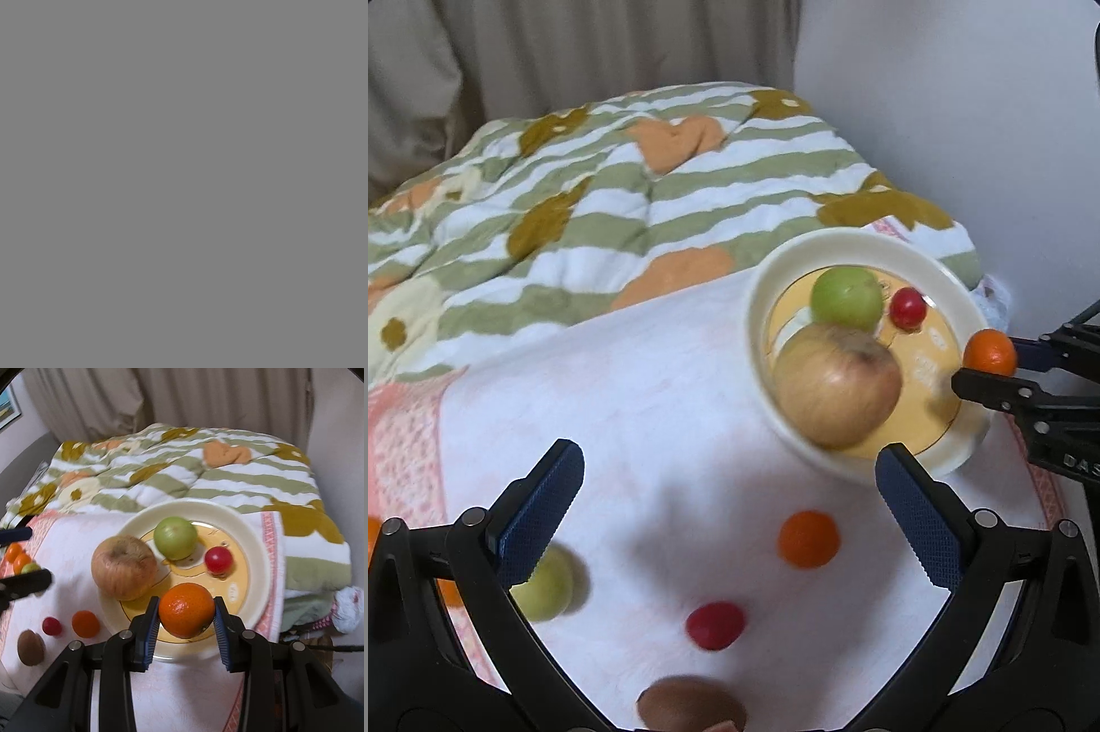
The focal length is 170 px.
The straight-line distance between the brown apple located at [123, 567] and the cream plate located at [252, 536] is 0.142 metres.
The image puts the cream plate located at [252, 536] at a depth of 0.186 metres.
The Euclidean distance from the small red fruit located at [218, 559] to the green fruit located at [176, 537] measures 0.050 metres.
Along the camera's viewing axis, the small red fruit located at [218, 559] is 0.178 metres out.
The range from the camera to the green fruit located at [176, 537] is 0.180 metres.
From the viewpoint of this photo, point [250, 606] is 0.154 metres away.
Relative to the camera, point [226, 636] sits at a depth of 0.075 metres.
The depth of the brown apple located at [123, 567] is 0.147 metres.
